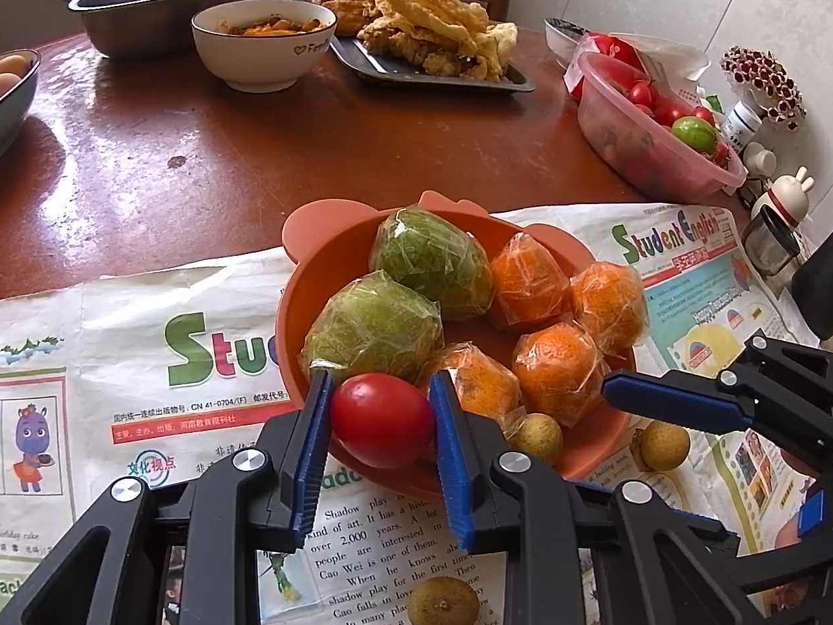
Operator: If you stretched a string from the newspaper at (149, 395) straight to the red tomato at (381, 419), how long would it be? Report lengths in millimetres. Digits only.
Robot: 96
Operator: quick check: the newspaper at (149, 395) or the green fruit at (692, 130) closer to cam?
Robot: newspaper
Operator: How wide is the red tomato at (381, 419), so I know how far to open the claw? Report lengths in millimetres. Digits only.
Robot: 30
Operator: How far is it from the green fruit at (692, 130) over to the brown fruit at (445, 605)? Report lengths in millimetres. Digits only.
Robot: 397
